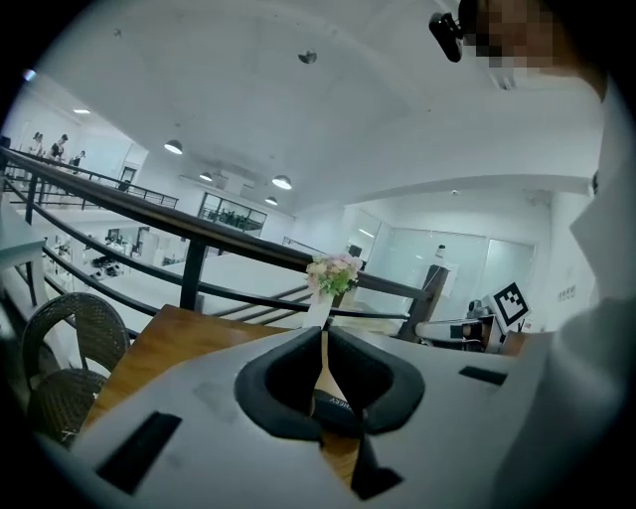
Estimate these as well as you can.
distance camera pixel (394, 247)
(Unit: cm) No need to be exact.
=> roughly 378 centimeters
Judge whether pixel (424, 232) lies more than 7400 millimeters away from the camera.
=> no
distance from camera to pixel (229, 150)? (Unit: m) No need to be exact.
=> roughly 3.68 meters
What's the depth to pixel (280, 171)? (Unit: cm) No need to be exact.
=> roughly 442 centimeters
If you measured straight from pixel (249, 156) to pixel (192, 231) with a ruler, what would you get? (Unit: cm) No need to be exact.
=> roughly 486 centimeters
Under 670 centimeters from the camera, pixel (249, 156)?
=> yes
